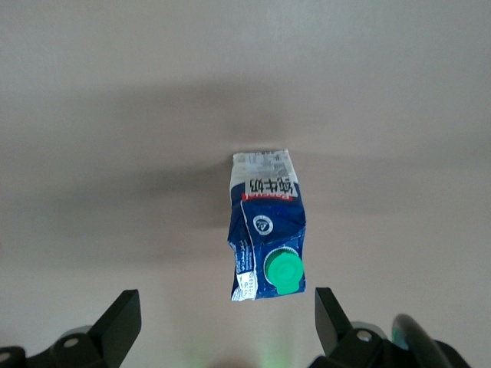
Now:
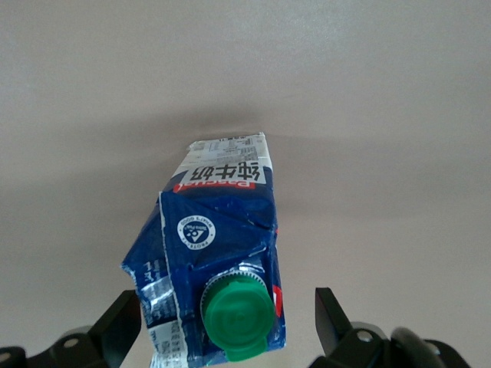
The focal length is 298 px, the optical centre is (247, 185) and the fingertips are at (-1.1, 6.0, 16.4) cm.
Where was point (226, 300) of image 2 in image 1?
[279, 262]
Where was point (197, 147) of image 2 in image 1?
[240, 159]
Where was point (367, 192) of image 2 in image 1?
[364, 195]
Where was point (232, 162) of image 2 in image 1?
[271, 177]
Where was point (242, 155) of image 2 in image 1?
[276, 170]
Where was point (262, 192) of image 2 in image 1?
[297, 202]
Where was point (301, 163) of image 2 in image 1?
[313, 172]
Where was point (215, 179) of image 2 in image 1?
[267, 192]
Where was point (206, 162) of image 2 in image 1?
[252, 174]
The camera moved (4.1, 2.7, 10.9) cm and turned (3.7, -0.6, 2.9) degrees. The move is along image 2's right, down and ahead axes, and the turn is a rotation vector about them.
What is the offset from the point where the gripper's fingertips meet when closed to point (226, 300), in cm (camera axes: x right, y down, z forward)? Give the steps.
Match in image 1: (279, 262)
Lens distortion: small
Without the rotation = (279, 262) rotated by (-3.7, 0.6, -2.9) degrees = (287, 281)
Disparity in x = 287 - 226 = 61 px
Pixels from centre = 287 - 247 = 40 px
Depth = (focal length * move right - pixels from centre * move ahead) / disparity = (298 * 4.1 - 40 * 10.9) / 61 = (1221.8 - 436) / 61 = 785.8 / 61 = 12.9 cm
Right of the camera = (x - centre x) * depth / focal length = (226 - 247) * 12.9 / 298 = -0.9 cm
Down from the camera = (y - centre y) * depth / focal length = (300 - 185) * 12.9 / 298 = 5.0 cm
From the fingertips = (right, down, depth) - fingertips = (-0.9, 5.0, 12.9) - (-1.1, 6.0, 16.4) = (0.2, -1.0, -3.5) cm
Between the fingers? maybe
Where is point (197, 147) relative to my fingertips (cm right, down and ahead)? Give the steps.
Match in image 1: (240, 159)
Lens distortion: small
Without the rotation = (240, 159) rotated by (-3.7, 0.6, -2.9) degrees = (242, 179)
Disparity in x = 242 - 197 = 45 px
Pixels from centre = 242 - 247 = -5 px
Depth = (focal length * move right - pixels from centre * move ahead) / disparity = (298 * 4.1 - (-5) * 10.9) / 45 = (1221.8 - (-54.5)) / 45 = 1276.3 / 45 = 28.4 cm
Right of the camera = (x - centre x) * depth / focal length = (197 - 247) * 28.4 / 298 = -4.8 cm
Down from the camera = (y - centre y) * depth / focal length = (147 - 185) * 28.4 / 298 = -3.6 cm
From the fingertips = (right, down, depth) - fingertips = (-4.8, -3.6, 28.4) - (-1.1, 6.0, 16.4) = (-3.7, -9.6, 12.0) cm
Between the fingers? no
